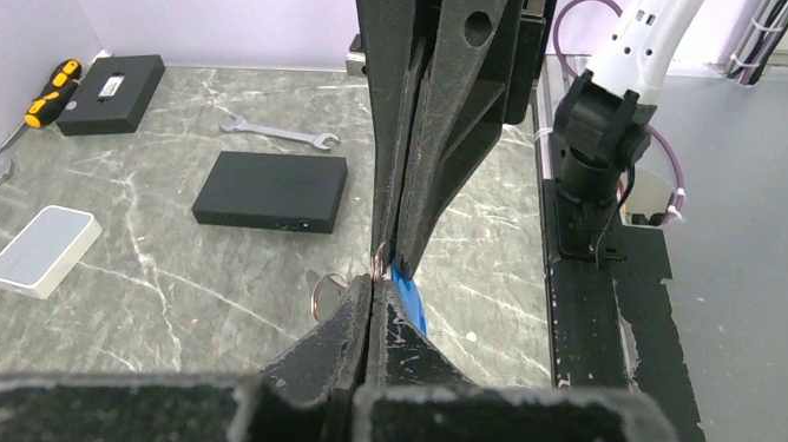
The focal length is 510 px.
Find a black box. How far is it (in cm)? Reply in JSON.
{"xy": [268, 190], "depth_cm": 58.5}
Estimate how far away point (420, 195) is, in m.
0.155
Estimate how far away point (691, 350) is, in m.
0.463
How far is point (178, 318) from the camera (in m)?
0.507
